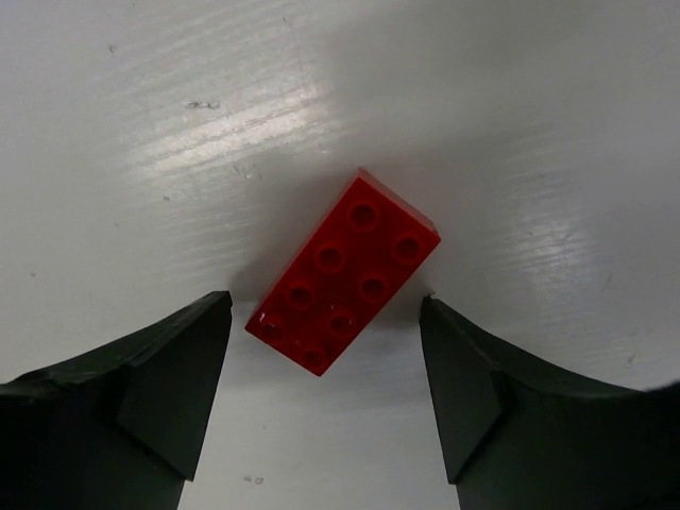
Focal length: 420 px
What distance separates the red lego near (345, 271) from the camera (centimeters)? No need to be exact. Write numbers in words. Thirteen centimetres.
